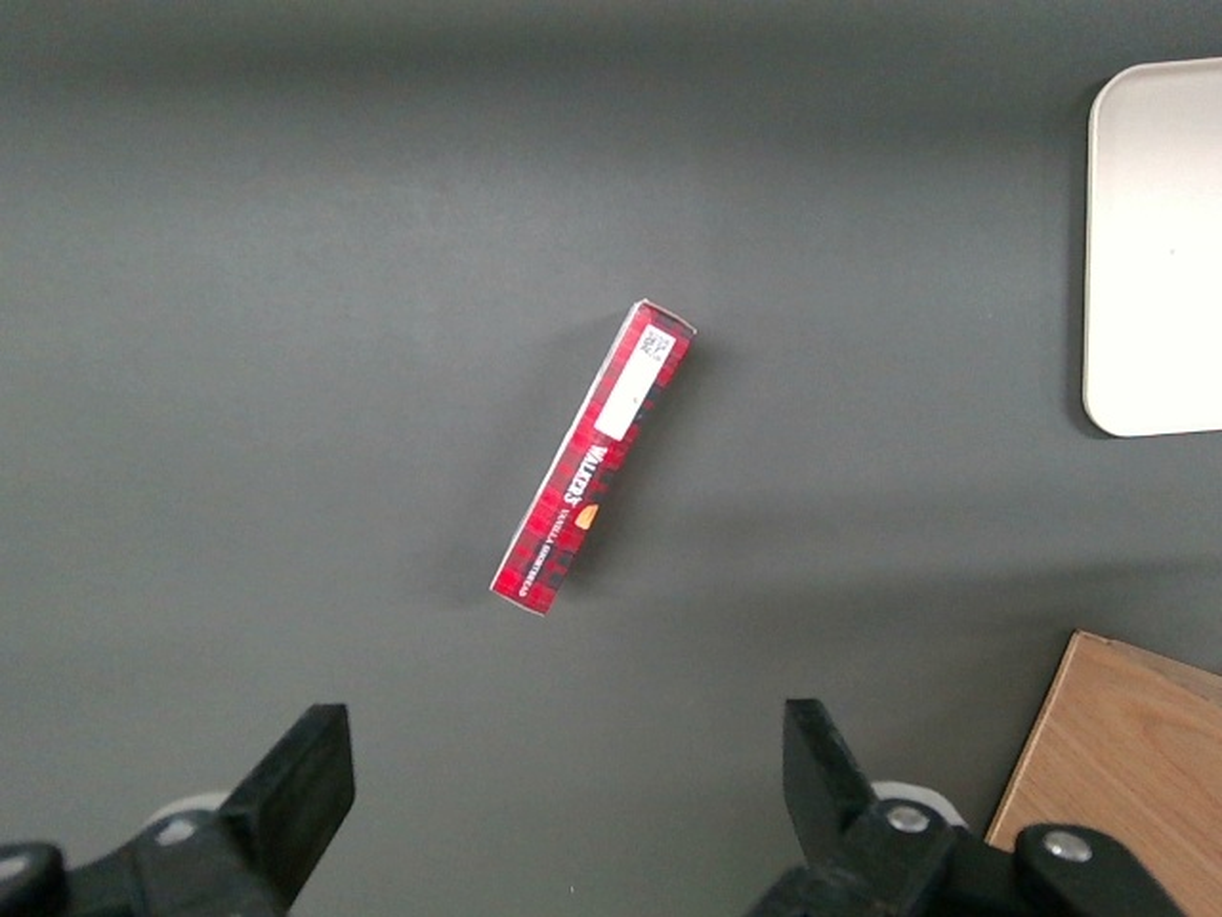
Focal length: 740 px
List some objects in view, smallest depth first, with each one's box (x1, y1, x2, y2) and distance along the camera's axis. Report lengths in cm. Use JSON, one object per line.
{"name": "red plaid shortbread box", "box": [491, 300, 695, 615], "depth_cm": 45.7}
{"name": "white plastic tray", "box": [1085, 59, 1222, 436], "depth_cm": 54.5}

